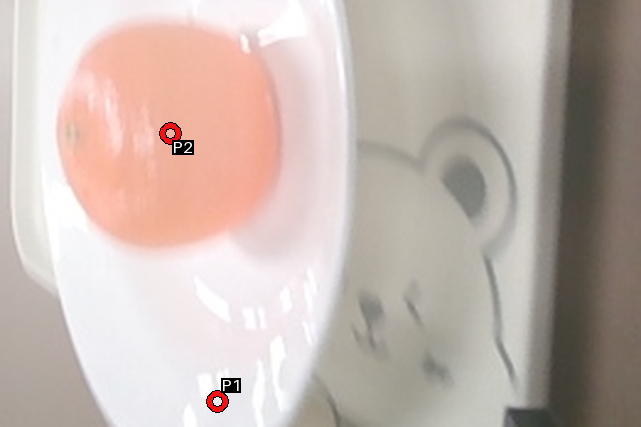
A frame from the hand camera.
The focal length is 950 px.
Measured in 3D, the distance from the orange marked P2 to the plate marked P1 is 0.095 metres.
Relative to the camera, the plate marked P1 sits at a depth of 0.310 metres.
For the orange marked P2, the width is 0.070 metres.
